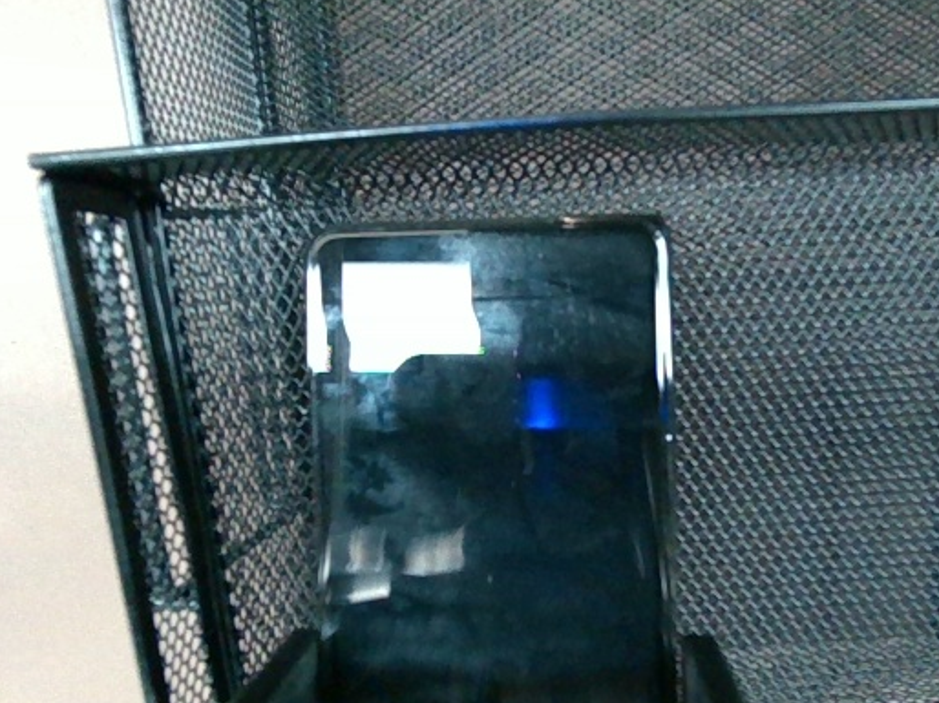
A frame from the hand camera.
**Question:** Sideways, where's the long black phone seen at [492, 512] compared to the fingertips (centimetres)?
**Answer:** left: 0.2 cm

